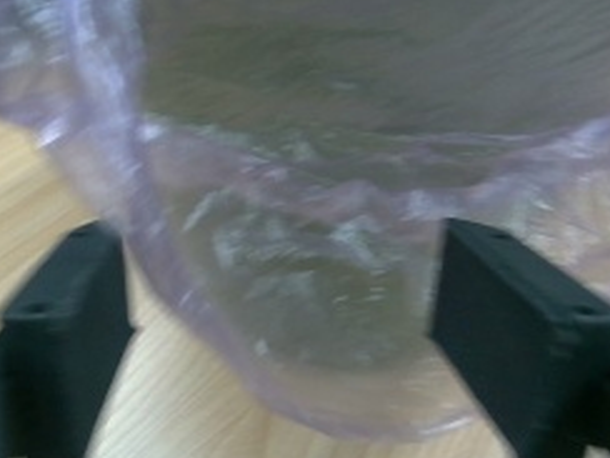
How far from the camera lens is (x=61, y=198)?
31.4 cm

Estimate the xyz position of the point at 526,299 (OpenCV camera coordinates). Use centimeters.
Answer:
(3.1, 1.0, 8.0)

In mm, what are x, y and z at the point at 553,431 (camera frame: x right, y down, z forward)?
(35, 28, 79)

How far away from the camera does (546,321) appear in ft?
0.25

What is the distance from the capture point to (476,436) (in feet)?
0.72

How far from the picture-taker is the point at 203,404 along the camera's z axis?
22.3 centimetres

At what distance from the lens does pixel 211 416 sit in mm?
219

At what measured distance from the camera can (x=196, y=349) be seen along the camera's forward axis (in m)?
0.24

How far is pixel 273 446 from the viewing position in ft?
0.69

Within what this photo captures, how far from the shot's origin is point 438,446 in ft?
0.71

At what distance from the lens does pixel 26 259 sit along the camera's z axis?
278 millimetres
